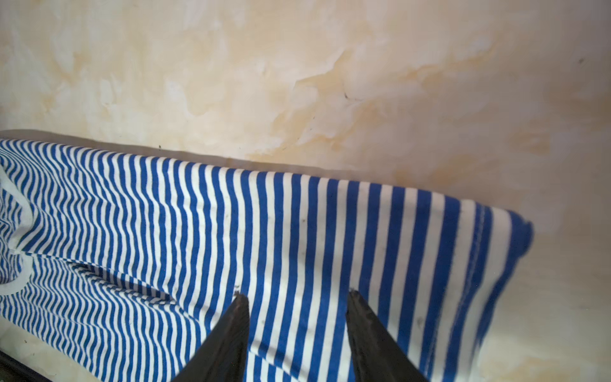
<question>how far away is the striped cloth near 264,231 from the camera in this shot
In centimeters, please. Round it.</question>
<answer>13 centimeters</answer>
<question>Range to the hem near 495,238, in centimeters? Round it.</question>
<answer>9 centimeters</answer>
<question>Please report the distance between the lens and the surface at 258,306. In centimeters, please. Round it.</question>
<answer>14 centimeters</answer>
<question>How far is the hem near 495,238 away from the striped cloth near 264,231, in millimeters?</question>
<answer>109 millimeters</answer>
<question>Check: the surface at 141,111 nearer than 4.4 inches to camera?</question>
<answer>no</answer>
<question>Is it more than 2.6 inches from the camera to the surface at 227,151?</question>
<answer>yes</answer>
